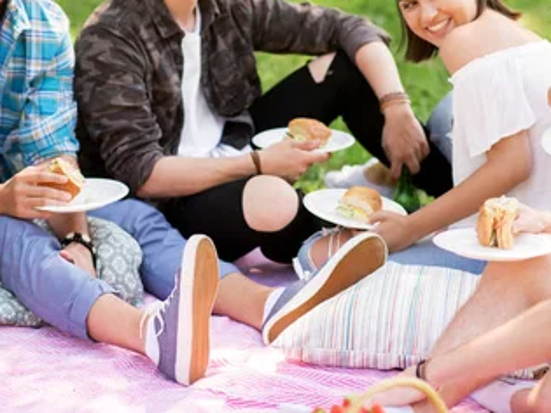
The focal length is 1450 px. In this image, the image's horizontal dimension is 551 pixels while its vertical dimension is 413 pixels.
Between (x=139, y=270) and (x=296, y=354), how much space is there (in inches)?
35.4

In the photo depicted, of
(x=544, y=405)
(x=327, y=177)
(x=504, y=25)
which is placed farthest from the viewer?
(x=327, y=177)

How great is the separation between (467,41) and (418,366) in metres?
1.38

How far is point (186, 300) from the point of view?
184 inches

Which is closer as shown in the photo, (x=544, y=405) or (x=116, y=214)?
(x=544, y=405)

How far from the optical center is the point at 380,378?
15.8 feet

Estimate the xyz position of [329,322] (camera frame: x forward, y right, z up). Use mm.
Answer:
(4928, 184, -394)

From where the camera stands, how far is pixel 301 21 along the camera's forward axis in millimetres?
6197

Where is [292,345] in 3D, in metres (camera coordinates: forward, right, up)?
(4.95, 0.06, -0.47)

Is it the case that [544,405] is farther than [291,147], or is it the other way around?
[291,147]

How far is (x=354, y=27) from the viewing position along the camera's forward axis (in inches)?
243

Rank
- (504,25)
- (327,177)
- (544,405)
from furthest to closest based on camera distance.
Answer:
(327,177), (504,25), (544,405)

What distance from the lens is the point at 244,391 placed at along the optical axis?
187 inches

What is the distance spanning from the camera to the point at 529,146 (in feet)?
16.8

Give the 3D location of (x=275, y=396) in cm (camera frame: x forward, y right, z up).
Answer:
(473, 0, -62)

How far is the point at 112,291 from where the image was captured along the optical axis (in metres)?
5.15

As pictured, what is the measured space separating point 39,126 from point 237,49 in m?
1.01

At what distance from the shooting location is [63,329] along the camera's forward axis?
5.11 m

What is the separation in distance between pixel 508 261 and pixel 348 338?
0.69 meters

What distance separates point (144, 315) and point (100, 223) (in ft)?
2.45

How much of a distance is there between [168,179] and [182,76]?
1.70 feet

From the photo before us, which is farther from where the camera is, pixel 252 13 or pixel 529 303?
pixel 252 13

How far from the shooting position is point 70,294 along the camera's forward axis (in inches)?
200
